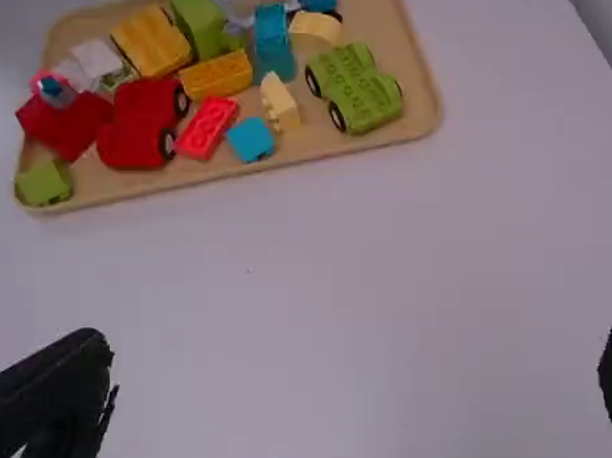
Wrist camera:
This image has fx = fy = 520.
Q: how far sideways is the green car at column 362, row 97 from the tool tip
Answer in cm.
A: right: 0.5 cm
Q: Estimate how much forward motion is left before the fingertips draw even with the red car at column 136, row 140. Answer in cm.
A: 33.5 cm
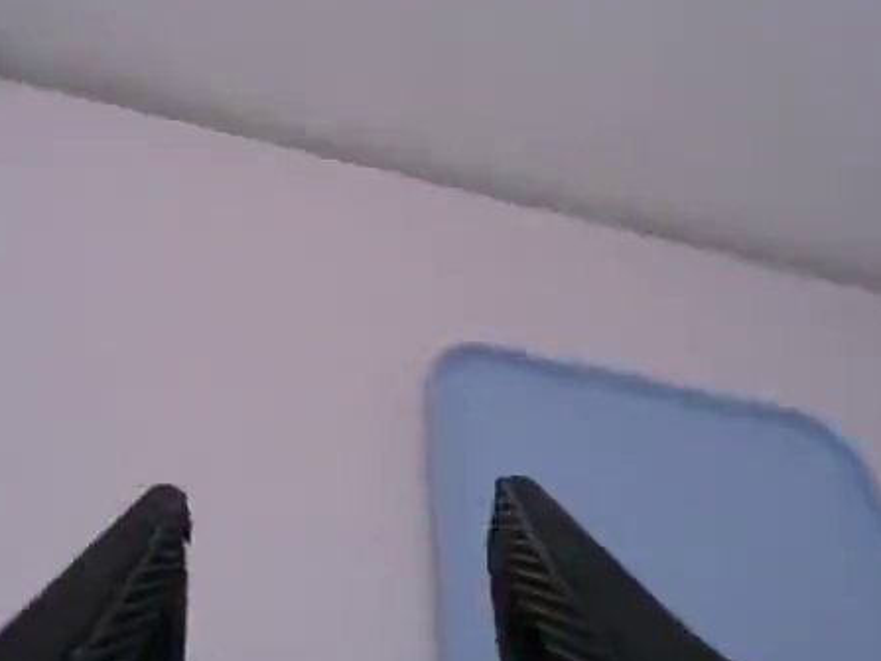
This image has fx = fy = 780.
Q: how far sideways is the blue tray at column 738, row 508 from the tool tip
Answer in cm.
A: right: 21.1 cm
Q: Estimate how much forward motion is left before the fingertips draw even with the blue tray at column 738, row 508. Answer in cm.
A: 23.7 cm
